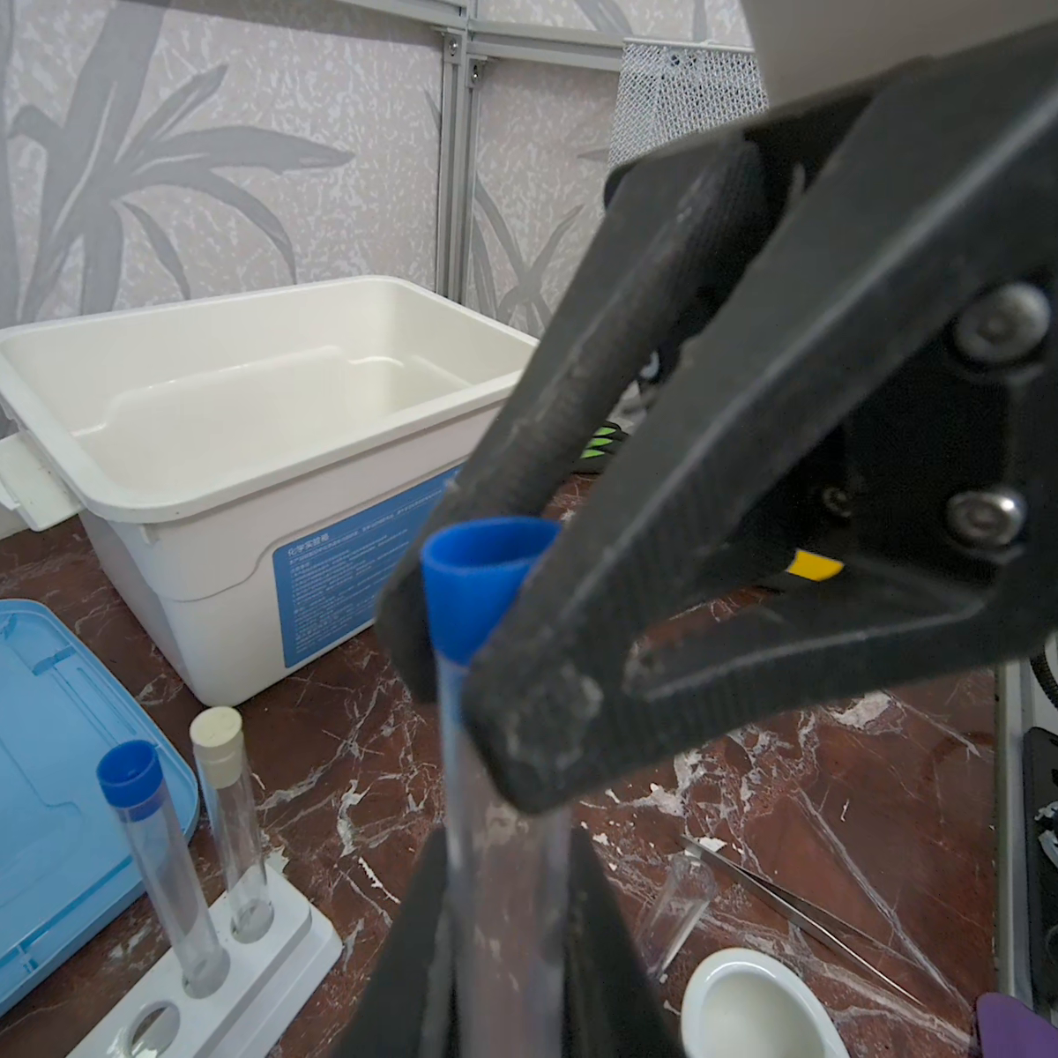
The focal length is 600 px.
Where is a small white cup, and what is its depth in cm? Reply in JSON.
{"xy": [750, 1008], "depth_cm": 27.4}
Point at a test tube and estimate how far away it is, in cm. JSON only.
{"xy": [133, 780], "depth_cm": 17.5}
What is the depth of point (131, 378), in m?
0.43
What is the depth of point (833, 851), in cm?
36.0
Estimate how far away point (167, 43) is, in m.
0.48
